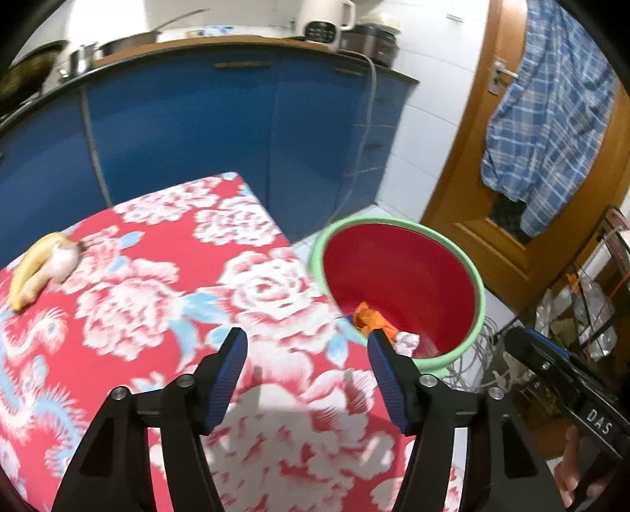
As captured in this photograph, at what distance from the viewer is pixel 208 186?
344mm

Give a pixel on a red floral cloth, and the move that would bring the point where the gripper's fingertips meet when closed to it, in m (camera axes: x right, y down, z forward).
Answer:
(157, 284), offset (-0.154, -0.020, 0.082)

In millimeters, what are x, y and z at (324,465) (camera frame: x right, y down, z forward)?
(10, 137, 129)

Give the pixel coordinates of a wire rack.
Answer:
(581, 256)

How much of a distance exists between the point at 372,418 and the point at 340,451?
3.6 cm

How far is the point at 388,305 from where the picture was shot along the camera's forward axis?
1.558ft

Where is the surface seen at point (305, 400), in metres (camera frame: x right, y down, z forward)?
(-0.003, 0.098, 0.162)

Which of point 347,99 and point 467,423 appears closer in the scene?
point 467,423

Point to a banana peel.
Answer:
[35, 264]

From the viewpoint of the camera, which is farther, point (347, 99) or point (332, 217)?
point (332, 217)

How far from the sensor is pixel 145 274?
21.7 cm

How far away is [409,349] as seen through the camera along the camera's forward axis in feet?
1.329

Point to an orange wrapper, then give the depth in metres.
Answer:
[370,320], 0.450 metres

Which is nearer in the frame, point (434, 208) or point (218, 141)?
point (218, 141)

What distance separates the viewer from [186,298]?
207mm

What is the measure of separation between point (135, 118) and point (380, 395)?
0.594 meters

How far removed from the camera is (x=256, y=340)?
19.1cm

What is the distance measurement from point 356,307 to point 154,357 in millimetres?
395

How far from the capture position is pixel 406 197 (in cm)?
120.7

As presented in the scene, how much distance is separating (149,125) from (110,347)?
447 mm

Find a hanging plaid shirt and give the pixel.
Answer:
(547, 117)

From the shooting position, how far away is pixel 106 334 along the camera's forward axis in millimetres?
164
